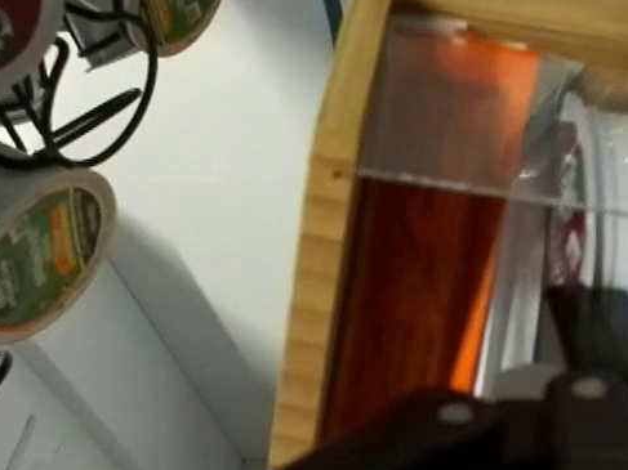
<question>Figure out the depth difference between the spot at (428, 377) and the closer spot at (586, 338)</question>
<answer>5.3 cm</answer>
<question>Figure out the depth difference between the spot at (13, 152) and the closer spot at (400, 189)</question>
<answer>6.2 cm</answer>
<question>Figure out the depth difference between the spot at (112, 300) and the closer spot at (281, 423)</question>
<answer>60.4 cm</answer>
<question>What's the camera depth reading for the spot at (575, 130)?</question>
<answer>17.1 cm</answer>
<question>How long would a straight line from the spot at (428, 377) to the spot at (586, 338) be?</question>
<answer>5.7 cm</answer>
